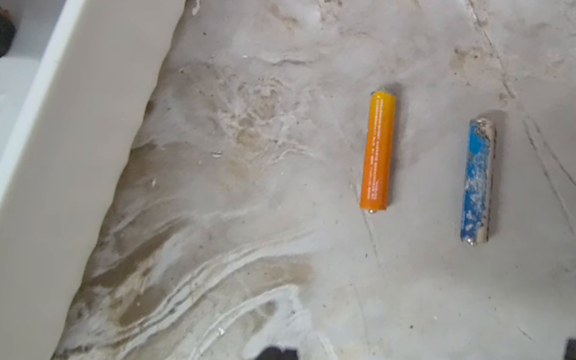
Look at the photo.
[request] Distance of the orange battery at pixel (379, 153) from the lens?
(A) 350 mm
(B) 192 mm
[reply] B
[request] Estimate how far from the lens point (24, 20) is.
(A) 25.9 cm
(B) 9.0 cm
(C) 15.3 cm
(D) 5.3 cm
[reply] A
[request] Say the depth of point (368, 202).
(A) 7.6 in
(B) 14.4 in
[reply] A
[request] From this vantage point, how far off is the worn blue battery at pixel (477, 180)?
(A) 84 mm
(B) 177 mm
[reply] B
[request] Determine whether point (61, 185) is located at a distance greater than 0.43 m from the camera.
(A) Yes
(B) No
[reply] B
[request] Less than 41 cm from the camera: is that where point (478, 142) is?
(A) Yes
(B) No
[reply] A
